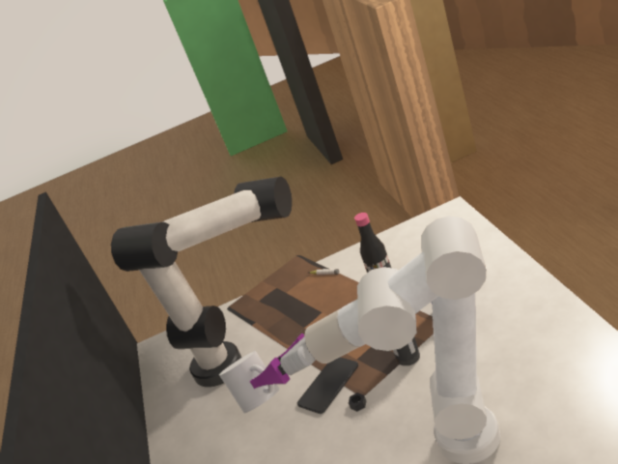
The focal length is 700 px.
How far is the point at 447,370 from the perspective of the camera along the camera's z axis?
3.791ft

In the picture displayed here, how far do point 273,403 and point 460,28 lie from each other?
14.023 feet

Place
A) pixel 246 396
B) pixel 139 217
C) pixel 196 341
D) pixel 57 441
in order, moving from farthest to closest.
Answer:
1. pixel 139 217
2. pixel 196 341
3. pixel 246 396
4. pixel 57 441

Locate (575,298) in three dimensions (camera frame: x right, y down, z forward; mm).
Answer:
(567, 140, 1490)

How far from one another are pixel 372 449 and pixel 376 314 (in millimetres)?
419

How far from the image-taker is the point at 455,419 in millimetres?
1190

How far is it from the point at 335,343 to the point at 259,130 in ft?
13.164

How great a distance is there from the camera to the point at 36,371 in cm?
109.3

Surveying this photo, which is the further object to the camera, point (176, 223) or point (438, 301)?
point (176, 223)

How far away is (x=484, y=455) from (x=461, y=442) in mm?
45

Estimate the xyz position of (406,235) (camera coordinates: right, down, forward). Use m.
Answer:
(0.261, 0.009, 1.888)

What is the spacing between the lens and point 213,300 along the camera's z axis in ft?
11.722

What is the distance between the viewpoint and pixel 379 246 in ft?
5.292

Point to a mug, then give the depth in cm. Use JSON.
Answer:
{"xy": [242, 384], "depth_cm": 120.0}

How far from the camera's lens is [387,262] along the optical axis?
1.638m

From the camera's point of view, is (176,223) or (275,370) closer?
(275,370)

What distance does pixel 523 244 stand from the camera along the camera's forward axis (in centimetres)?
313.7

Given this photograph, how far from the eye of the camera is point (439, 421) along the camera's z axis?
3.922ft

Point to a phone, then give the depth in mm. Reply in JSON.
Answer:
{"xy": [327, 385], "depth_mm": 1502}
